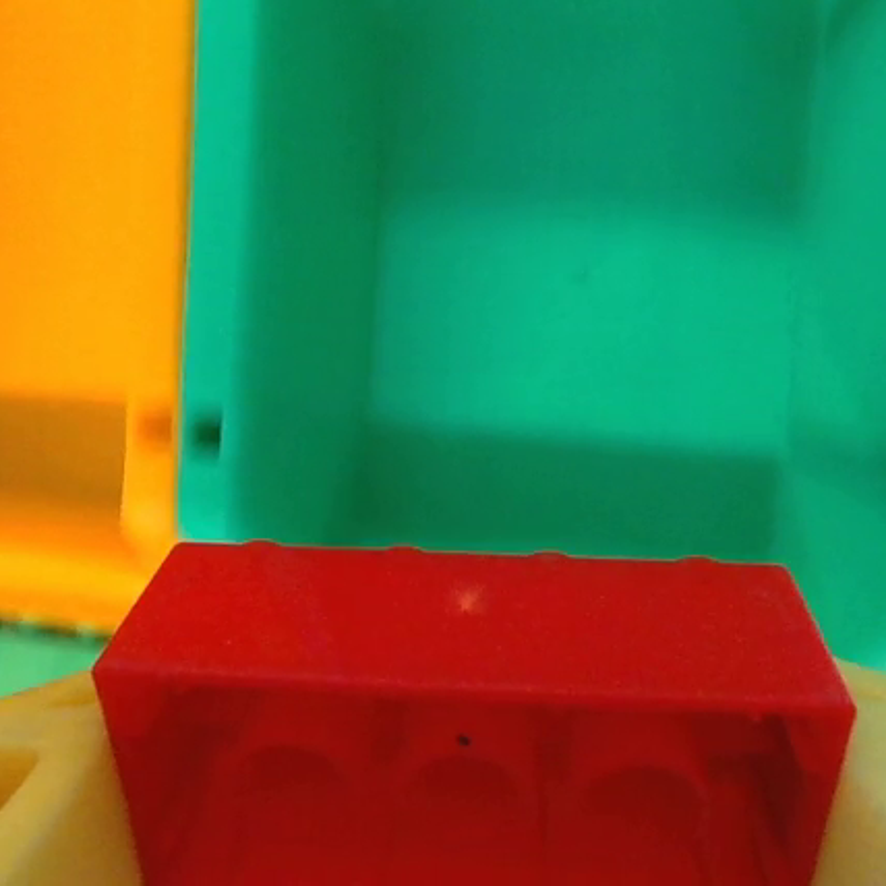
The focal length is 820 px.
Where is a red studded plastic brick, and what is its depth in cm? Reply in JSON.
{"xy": [346, 719], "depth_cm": 6.4}
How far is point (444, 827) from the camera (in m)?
0.067
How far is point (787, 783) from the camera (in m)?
0.064
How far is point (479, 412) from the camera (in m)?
0.197
